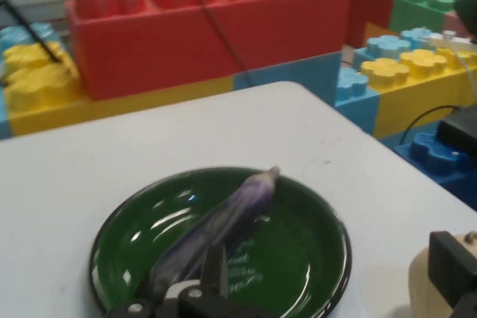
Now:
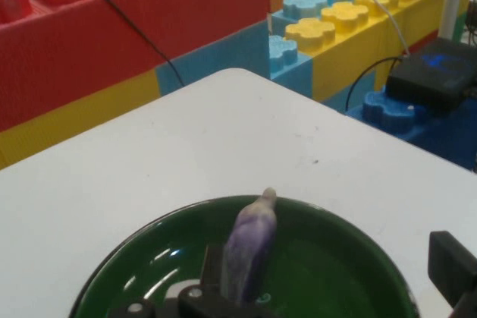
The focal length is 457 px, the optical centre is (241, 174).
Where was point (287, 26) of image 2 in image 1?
[364, 62]
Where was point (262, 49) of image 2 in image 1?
[331, 77]
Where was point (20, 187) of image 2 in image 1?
[103, 134]
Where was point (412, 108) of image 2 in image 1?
[456, 153]
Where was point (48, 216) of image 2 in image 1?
[117, 157]
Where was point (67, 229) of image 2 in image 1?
[127, 168]
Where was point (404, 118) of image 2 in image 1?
[446, 161]
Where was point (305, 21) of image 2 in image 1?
[382, 61]
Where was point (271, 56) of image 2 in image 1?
[340, 85]
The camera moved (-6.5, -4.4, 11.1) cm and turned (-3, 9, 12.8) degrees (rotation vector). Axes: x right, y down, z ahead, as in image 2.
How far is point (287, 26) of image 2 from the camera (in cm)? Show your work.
Match in image 1: (364, 62)
Lens distortion: small
Corrected for the turn = (364, 62) rotated by (3, -9, -12.8) degrees = (261, 23)
Disparity in x = 261 − 287 = -26 px
Pixels from centre = 261 − 241 = 20 px
Depth = (focal length × move right − pixels from centre × move ahead) ÷ disparity = (457 × (-6.5) − 20 × 11.1) ÷ (-26) = (-2970.5 − 222) ÷ (-26) = -3192.5 ÷ (-26) = 122.8 cm
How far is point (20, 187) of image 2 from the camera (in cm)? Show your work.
Match in image 1: (103, 134)
Lens distortion: small
Corrected for the turn = (103, 134) rotated by (3, -9, -12.8) degrees = (11, 149)
Disparity in y = 149 − 187 = -38 px
Pixels from centre = 149 − 174 = -25 px
Depth = (focal length × move down − pixels from centre × move ahead) ÷ disparity = (457 × (-4.4) − (-25) × 11.1) ÷ (-38) = (-2010.8 − (-277.5)) ÷ (-38) = -1733.3 ÷ (-38) = 45.6 cm
